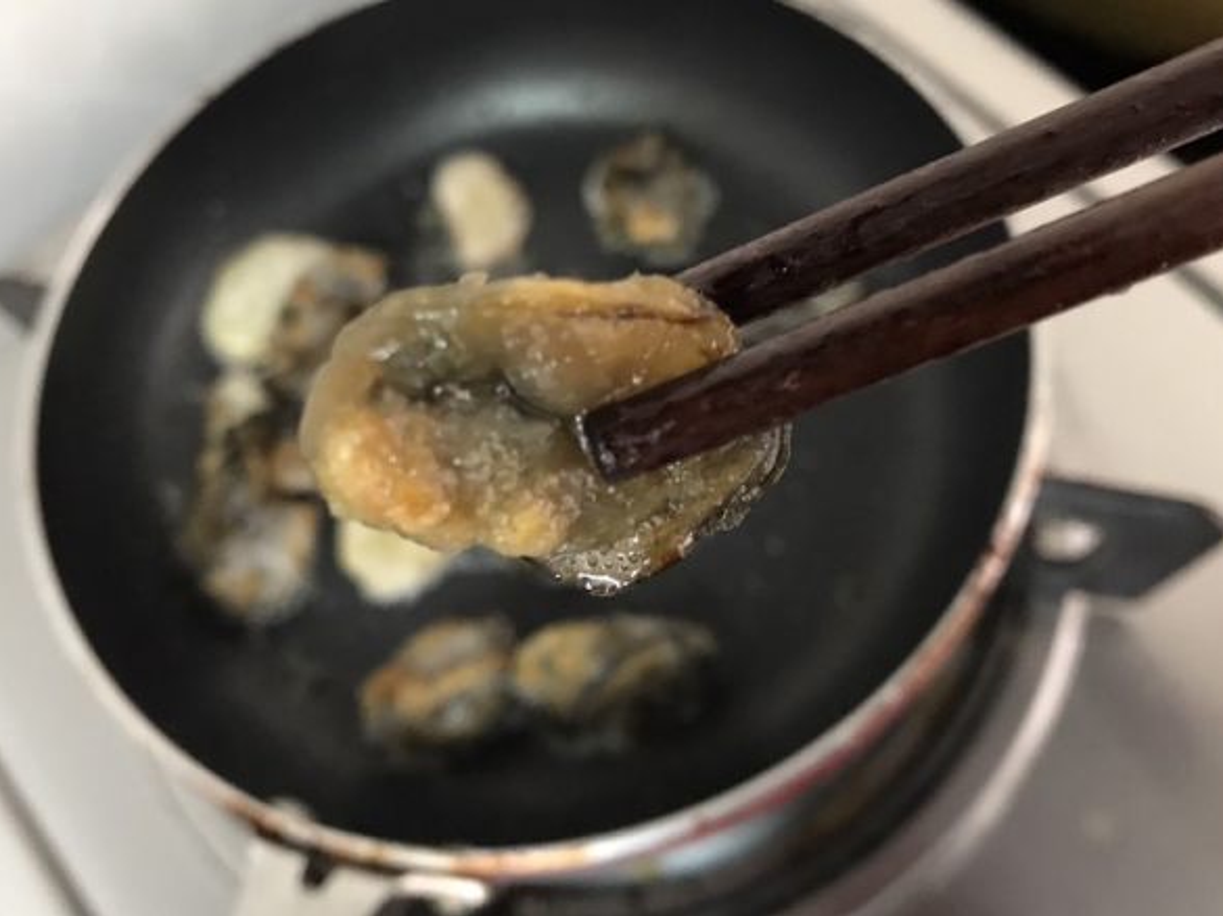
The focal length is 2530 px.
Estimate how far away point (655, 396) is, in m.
0.265
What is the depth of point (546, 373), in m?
0.270
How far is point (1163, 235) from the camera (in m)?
0.236
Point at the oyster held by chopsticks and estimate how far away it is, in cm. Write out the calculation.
Location: (506, 423)
Endpoints: (310, 402), (782, 448)
Size in the image = √((782 − 310)² + (448 − 402)²) = 474 px
Physical size ≈ 5.2 cm
Distance from the camera = focal length × physical size / size in the image = 2530 × 5.2 / 474 = 27.8 cm
